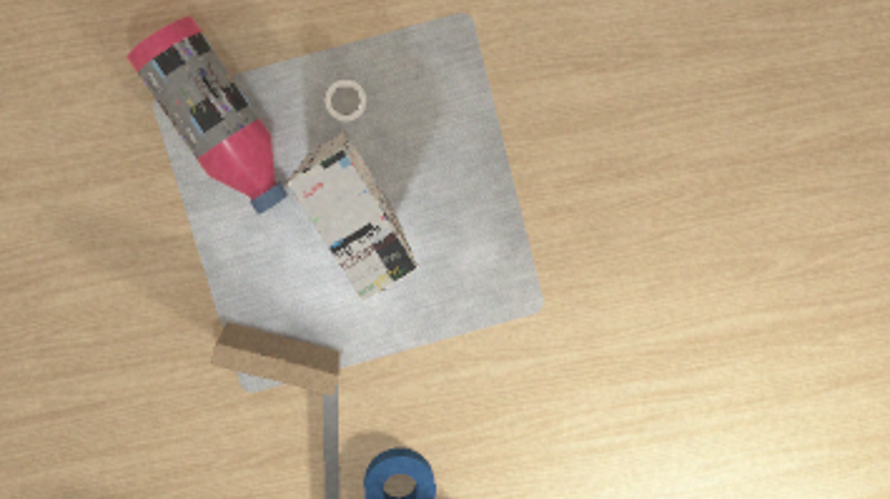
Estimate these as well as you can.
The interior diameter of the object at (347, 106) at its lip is 2.5 cm.
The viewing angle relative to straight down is 12 degrees.
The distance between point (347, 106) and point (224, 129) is 11.3 cm.
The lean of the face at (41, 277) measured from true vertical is 90 degrees.
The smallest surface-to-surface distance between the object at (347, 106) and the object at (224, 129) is 5.1 cm.
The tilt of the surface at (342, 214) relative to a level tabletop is 0 degrees.
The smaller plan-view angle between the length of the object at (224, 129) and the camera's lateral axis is 58 degrees.
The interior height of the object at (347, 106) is 1.6 cm.
